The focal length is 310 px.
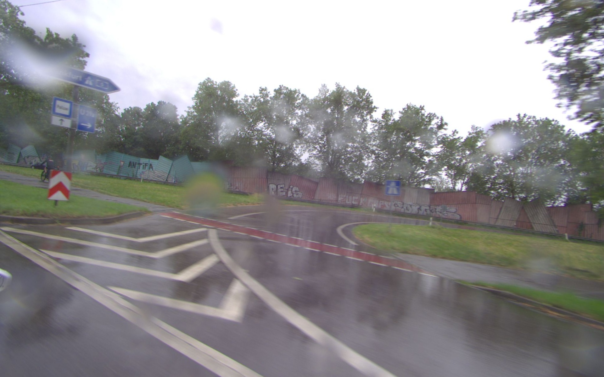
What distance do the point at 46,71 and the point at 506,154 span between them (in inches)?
2182

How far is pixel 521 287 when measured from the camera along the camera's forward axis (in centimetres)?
719

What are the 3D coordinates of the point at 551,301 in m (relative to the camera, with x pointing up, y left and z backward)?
(-2.13, -5.22, -6.54)

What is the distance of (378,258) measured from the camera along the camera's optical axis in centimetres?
1018

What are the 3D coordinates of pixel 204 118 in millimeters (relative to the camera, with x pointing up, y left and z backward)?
(12005, 15731, -49624)

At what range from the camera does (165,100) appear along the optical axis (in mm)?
12791

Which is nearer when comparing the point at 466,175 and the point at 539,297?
the point at 539,297

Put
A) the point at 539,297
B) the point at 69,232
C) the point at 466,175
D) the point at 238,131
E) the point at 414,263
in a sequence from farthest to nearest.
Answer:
the point at 238,131 → the point at 466,175 → the point at 414,263 → the point at 69,232 → the point at 539,297

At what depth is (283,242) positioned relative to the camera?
10.3 metres

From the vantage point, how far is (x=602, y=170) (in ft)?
40.5

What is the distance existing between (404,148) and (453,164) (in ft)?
28.5

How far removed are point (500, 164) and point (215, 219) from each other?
52777 millimetres

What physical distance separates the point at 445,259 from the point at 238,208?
563 inches

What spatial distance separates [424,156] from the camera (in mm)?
49106

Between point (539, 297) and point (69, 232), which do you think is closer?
point (539, 297)

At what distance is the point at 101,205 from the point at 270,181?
4118 centimetres

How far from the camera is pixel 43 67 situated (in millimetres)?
10273

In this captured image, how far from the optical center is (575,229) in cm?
4635

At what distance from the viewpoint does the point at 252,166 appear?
2485 inches

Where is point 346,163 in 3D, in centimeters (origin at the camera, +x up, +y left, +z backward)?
(493, -655, -4739)

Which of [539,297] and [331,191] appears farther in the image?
[331,191]

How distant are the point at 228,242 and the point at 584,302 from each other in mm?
8352

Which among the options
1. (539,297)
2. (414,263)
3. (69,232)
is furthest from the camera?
(414,263)
